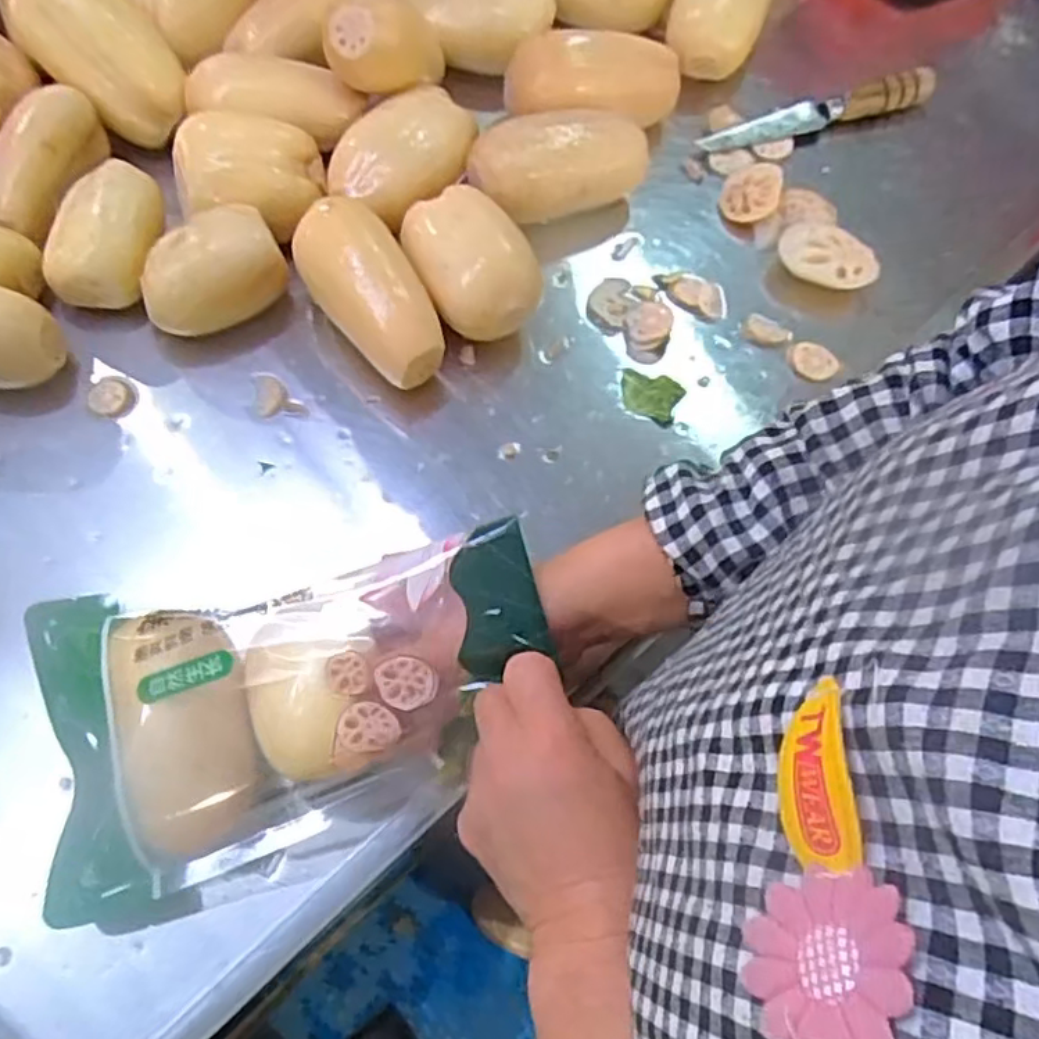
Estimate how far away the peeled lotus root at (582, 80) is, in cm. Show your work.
Opposite edges: (507, 66), (681, 86)
Actual span parallel to the image plane: about 14.0 cm
Span in pixels = sqrt((681 - 507)^2 + (86 - 66)^2) = 175 px
Focal length: about 800 px
Depth = focal length * actual span / span in pixels = 800 * 14.0 / 175 = 64.0 cm
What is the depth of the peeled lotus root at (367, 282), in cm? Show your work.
Opposite edges: (314, 203), (425, 384)
Actual span parallel to the image plane: about 14.6 cm
Span in pixels = sqrt((425 - 314)^2 + (384 - 203)^2) = 212 px
Depth = focal length * actual span / span in pixels = 800 * 14.6 / 212 = 55.1 cm
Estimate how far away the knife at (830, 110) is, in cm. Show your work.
Opposite edges: (695, 151), (935, 82)
Actual span parallel to the image plane: about 20.4 cm
Span in pixels = sqrt((935 - 695)^2 + (151 - 82)^2) = 250 px
Depth = focal length * actual span / span in pixels = 800 * 20.4 / 250 = 65.3 cm
